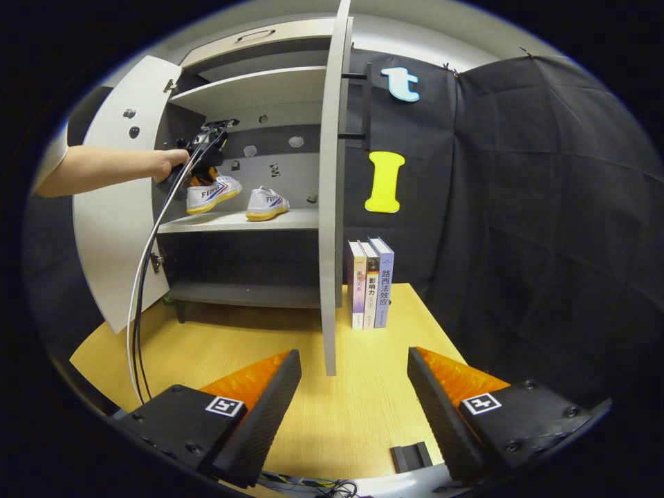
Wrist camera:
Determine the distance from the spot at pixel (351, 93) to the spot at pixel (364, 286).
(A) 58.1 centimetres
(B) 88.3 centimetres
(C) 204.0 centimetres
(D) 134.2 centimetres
B
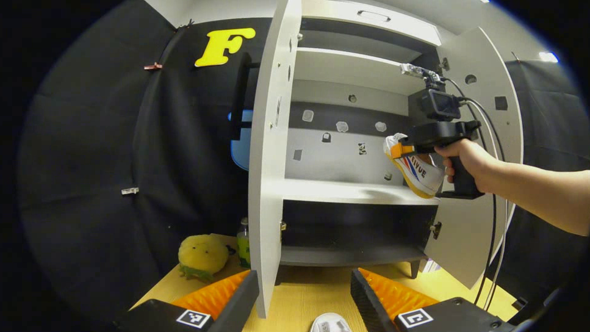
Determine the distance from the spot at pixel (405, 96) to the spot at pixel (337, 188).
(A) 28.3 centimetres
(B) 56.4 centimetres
B
